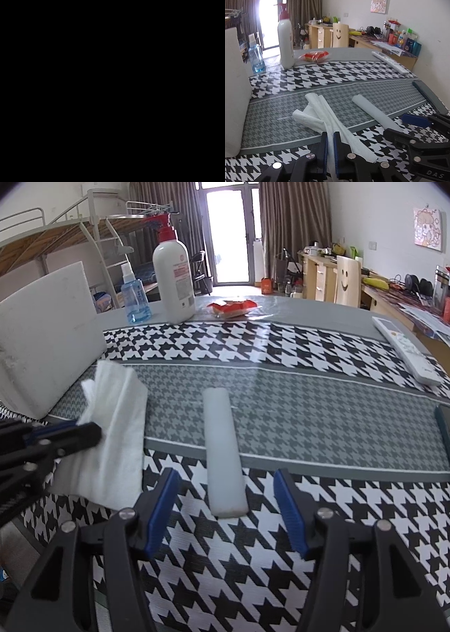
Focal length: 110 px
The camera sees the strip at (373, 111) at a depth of 0.180 m.
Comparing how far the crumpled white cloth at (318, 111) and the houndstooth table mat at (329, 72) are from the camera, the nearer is the crumpled white cloth.
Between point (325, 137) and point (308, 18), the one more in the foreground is point (325, 137).
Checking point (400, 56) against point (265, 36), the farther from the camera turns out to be point (265, 36).
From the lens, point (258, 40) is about 2.391 m away.
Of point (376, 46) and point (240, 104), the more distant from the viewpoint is point (376, 46).
